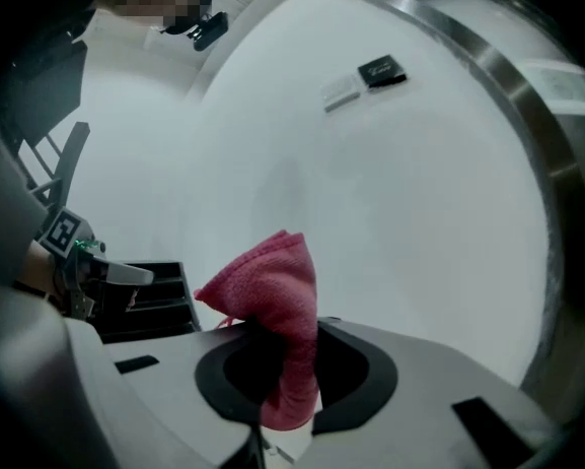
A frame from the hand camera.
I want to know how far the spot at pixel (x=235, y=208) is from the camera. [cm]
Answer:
Depth: 52cm.
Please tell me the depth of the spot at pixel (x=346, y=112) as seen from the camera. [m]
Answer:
Roughly 0.25m from the viewpoint.
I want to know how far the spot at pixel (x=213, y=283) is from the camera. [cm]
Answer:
Roughly 9cm from the viewpoint.
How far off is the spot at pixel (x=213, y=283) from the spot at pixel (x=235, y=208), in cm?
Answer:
Around 48cm.
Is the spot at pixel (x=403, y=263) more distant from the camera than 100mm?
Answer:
yes
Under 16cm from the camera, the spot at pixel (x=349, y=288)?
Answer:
no
